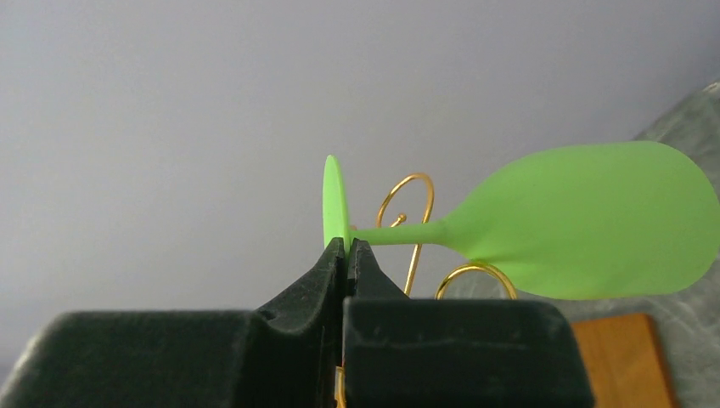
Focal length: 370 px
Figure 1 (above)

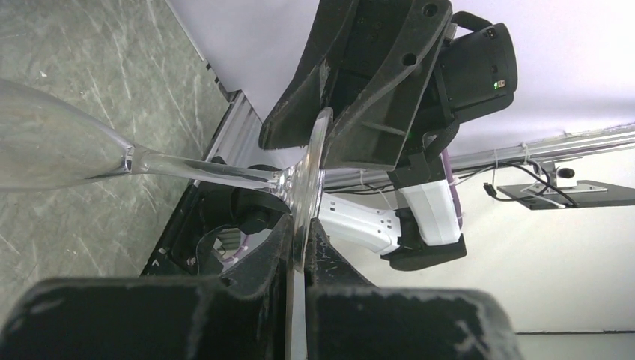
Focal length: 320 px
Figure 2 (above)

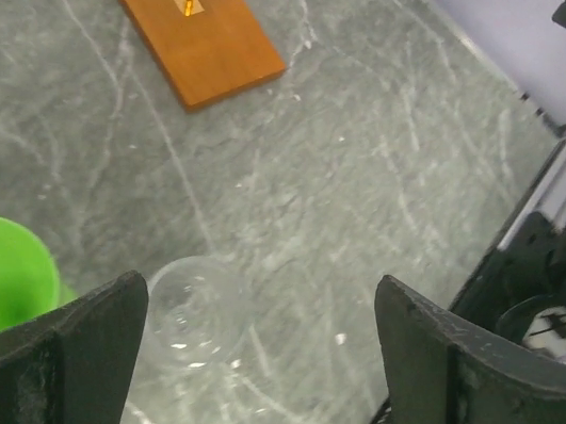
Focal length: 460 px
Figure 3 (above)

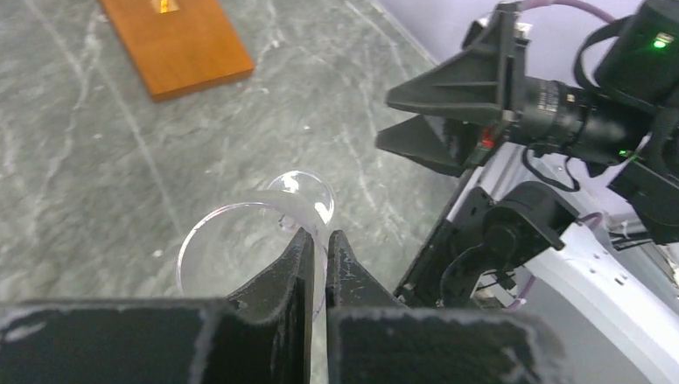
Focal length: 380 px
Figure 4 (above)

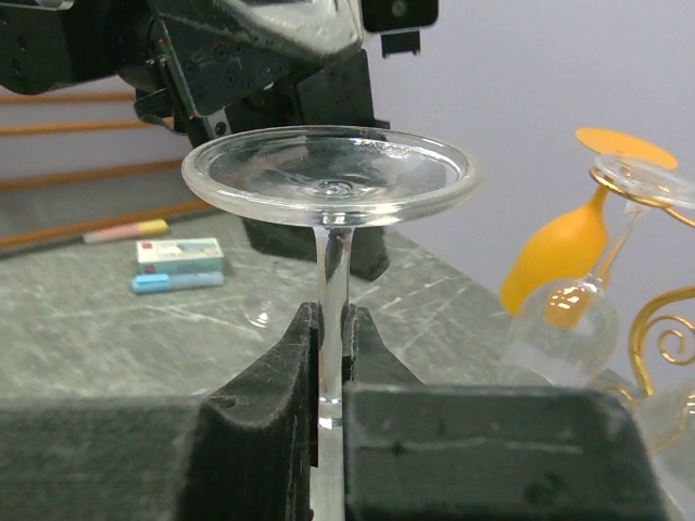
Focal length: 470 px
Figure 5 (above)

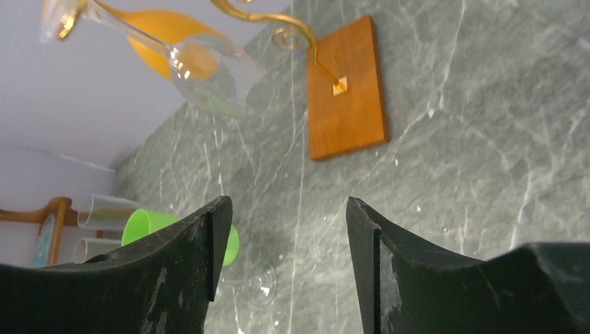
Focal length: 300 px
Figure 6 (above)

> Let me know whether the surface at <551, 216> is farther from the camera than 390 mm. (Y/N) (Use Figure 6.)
N
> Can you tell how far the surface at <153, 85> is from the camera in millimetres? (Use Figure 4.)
389
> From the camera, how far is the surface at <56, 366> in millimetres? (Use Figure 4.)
31
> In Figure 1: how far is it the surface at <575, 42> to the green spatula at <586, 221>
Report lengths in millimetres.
330
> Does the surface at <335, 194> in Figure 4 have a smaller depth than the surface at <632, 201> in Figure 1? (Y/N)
N
